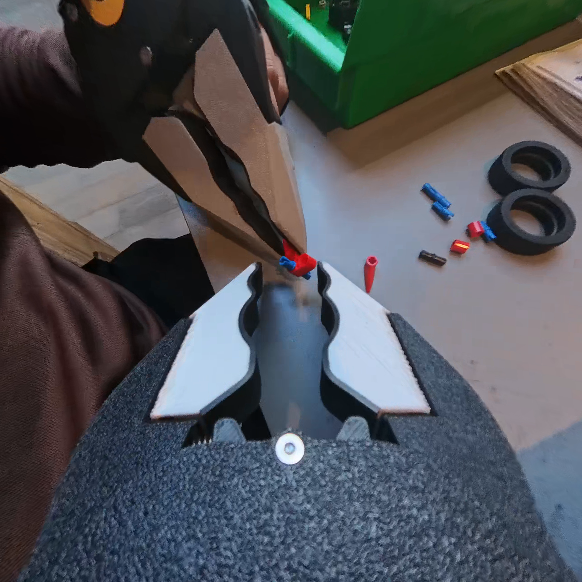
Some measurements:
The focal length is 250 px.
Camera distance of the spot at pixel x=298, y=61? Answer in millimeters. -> About 193 millimeters.
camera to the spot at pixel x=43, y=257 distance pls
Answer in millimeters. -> About 194 millimeters.
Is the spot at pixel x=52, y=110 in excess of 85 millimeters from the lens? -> Yes.
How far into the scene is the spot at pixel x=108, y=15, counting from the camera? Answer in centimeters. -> About 10.9 centimeters.
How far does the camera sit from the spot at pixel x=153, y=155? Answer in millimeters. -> About 135 millimeters.
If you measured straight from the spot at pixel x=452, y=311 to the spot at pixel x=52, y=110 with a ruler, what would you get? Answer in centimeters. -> About 34.7 centimeters.
